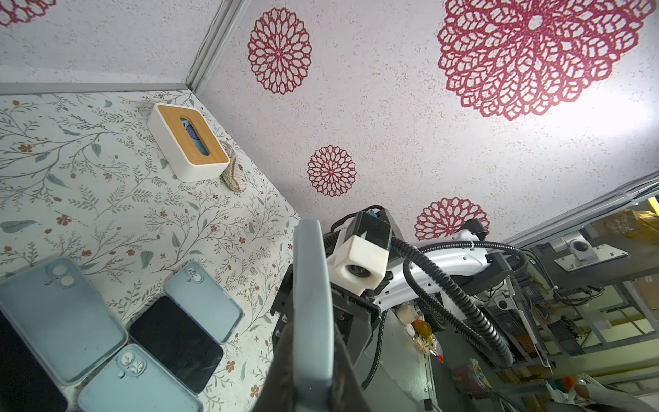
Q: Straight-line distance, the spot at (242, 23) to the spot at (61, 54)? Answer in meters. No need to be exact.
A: about 0.44 meters
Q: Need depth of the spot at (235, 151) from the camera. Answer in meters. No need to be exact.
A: about 0.75 meters
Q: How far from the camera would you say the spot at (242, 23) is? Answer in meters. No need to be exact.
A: about 0.70 meters
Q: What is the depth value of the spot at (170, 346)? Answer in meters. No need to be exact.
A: about 0.37 meters
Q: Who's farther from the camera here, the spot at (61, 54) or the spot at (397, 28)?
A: the spot at (397, 28)
